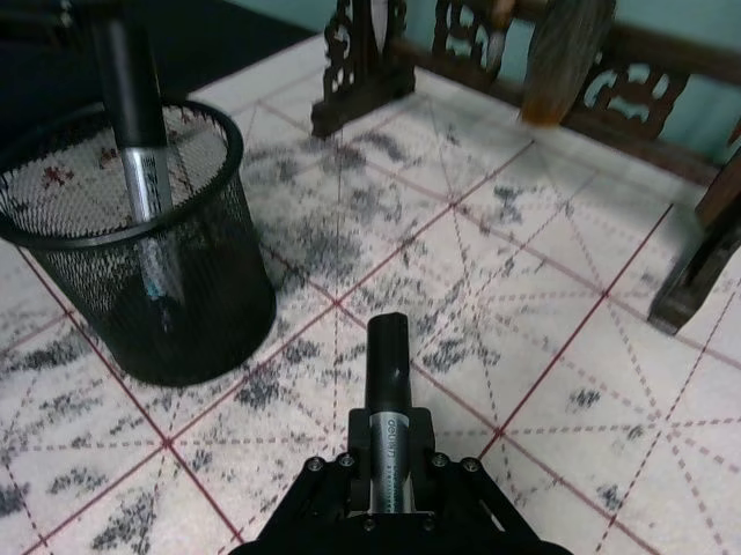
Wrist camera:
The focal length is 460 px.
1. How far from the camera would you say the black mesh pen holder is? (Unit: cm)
The black mesh pen holder sits about 16.9 cm away.
